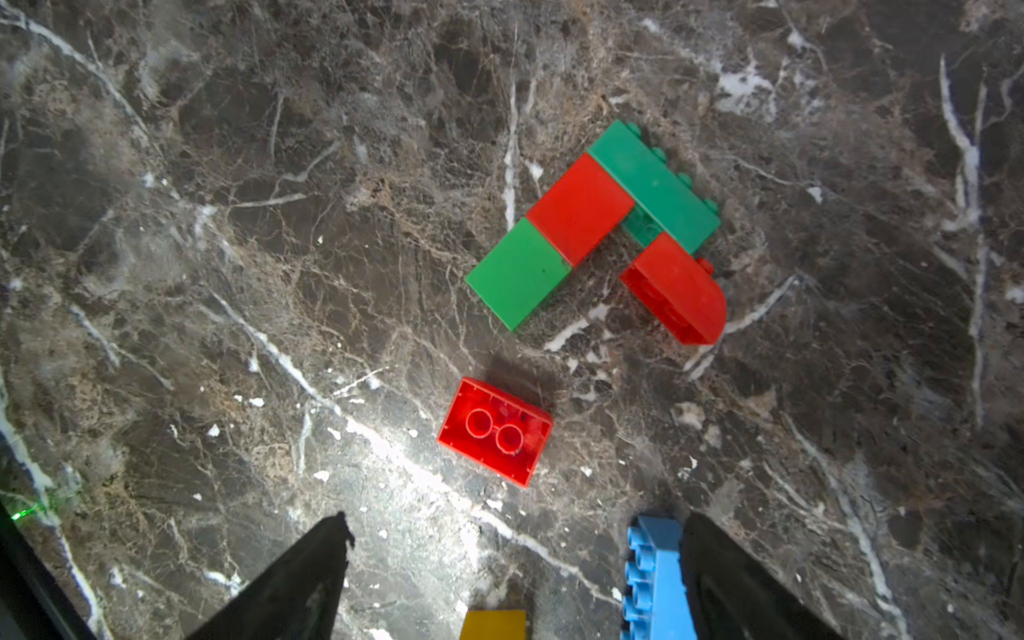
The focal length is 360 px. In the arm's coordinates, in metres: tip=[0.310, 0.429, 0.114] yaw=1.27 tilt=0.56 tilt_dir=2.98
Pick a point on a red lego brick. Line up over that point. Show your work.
Red lego brick: at (496, 430)
Going straight down, the gripper lands at: (522, 458)
Error right in the picture ≈ -0.013 m
Error up in the picture ≈ 0.012 m
Picture right, in the arm's axes = (cos(yaw), sin(yaw)) = (cos(1.27), sin(1.27)) = (0.296, 0.955)
Picture up, in the arm's axes = (-sin(yaw), cos(yaw)) = (-0.955, 0.296)
Move = error right × picture right + error up × picture up = -0.013 × (0.296, 0.955) + 0.012 × (-0.955, 0.296) = (-0.015, -0.009) m
Target = tip + move = (0.310, 0.429) + (-0.015, -0.009) = (0.295, 0.420) m
Distance to move = √((-0.015)² + (-0.009)²) = 0.017 m
Already lined up (within 0.02 m)? 0.017 < 0.02, so yes
